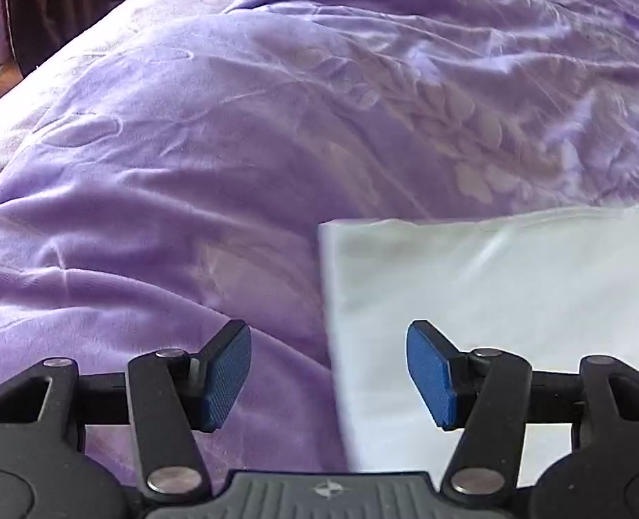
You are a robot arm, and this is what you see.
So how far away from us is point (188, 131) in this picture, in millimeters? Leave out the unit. 285
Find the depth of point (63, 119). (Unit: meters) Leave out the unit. 0.296
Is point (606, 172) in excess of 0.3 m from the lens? yep
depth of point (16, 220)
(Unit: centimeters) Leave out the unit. 24.7
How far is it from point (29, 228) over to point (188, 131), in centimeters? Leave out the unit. 10.7
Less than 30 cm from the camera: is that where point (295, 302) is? yep
